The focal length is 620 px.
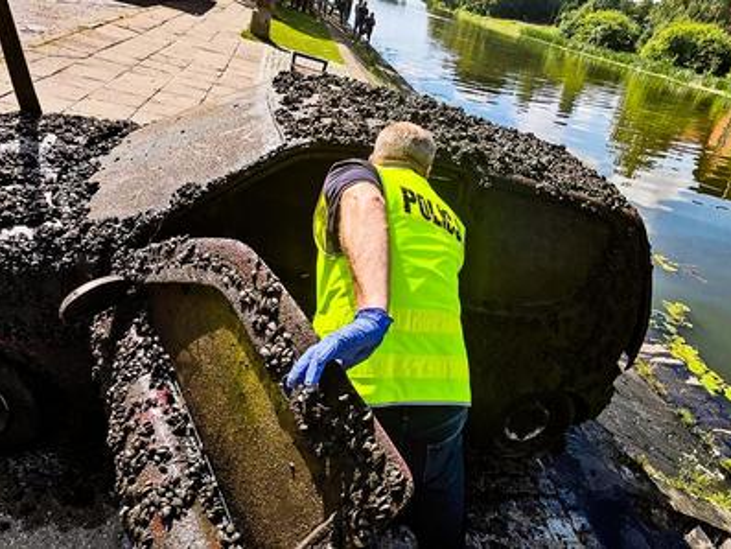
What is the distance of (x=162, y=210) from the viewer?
247 cm

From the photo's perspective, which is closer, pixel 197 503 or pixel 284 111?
pixel 197 503

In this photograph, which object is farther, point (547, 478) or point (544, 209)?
point (547, 478)

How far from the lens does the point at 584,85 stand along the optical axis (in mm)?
32527

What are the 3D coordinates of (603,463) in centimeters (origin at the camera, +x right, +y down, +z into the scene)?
(150, 119, 387)

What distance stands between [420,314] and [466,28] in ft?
251

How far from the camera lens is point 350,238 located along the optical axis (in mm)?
1818

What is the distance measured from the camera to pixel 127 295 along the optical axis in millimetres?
2151

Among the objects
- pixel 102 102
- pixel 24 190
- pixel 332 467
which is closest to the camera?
pixel 332 467

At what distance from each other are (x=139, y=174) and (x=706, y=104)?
3959cm

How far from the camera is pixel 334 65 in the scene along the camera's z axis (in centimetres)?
1376

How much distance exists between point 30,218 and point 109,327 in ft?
2.31

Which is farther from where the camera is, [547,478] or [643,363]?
[643,363]

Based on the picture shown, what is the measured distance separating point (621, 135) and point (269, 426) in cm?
1926

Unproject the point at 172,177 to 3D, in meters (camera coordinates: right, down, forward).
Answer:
(-0.85, -0.42, 2.71)

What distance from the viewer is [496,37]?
213ft

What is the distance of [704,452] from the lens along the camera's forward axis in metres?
4.74

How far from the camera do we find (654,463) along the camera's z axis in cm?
426

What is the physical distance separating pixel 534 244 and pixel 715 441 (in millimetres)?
3114

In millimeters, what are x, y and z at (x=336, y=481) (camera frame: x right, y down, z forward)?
(-68, 484, 1439)

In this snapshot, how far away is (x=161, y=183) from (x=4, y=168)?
0.77 meters

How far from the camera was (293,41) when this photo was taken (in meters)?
16.4

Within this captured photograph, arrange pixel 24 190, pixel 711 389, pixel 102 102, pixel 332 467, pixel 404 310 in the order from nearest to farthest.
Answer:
pixel 332 467 → pixel 404 310 → pixel 24 190 → pixel 711 389 → pixel 102 102
